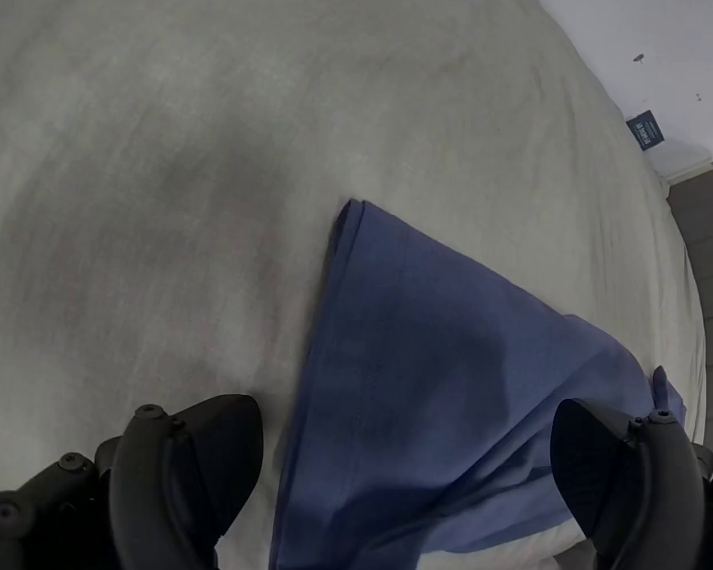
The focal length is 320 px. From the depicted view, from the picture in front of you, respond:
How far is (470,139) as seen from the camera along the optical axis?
0.631 feet

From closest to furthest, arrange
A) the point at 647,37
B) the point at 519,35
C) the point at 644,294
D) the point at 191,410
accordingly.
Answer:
the point at 191,410, the point at 519,35, the point at 644,294, the point at 647,37

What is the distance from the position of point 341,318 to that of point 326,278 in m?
0.017

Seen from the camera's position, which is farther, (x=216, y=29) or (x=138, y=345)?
(x=216, y=29)

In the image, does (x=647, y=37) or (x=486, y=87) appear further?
(x=647, y=37)

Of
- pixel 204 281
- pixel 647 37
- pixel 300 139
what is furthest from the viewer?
pixel 647 37

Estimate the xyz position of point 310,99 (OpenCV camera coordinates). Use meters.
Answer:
(-0.025, -0.086, 0.136)

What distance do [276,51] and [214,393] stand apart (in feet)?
0.497

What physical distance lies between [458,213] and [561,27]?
105.8 centimetres

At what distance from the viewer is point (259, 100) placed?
0.123 meters

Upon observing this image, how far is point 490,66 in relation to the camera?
0.236 m

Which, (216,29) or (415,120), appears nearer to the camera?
(216,29)

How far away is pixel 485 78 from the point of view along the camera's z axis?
0.741ft

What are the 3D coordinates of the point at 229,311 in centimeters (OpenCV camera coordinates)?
(-4.4, 1.0, 10.7)

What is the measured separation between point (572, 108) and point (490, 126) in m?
0.294

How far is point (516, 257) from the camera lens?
19.5 centimetres

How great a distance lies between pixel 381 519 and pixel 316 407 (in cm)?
5.6

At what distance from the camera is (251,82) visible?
12.2 centimetres

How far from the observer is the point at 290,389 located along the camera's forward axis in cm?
11.3

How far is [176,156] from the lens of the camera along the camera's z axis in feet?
0.341

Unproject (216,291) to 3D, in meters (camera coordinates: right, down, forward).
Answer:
(-0.048, 0.003, 0.106)

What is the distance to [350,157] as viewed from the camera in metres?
0.142

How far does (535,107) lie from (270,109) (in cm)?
28.7
